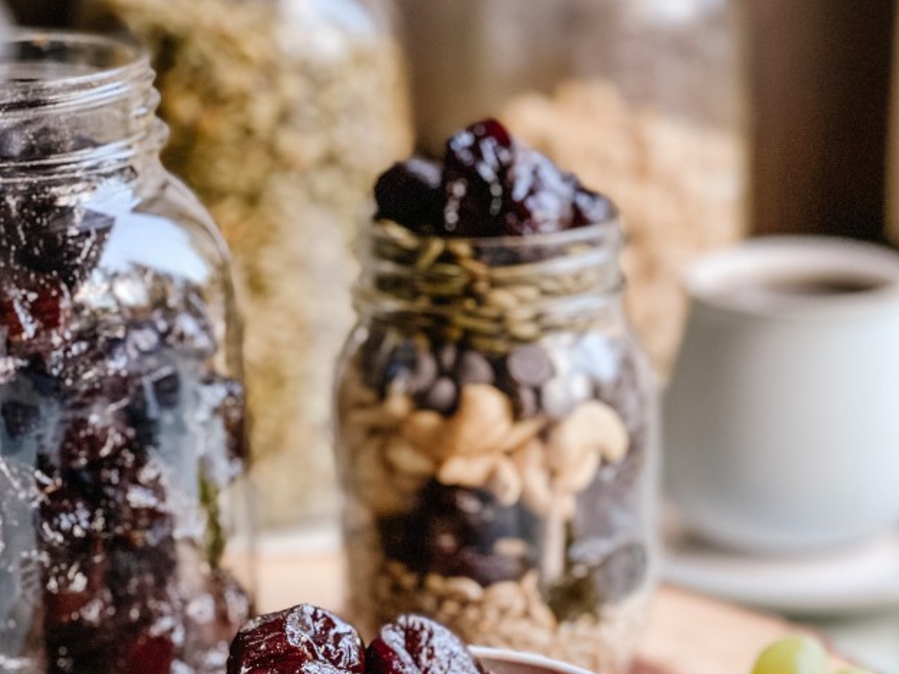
Do you know how wide the mason jar filled with dried fruit at <496, 408> is, in centimetres? Answer: 8.2
Can you tell me which is farther away, the white saucer at <842, 569> or the mason jar filled with dried fruit at <496, 408>? Answer: white saucer
What's the span of the mason jar filled with dried fruit at <496, 408> along its longest direction, in centimetres? Answer: 13.8
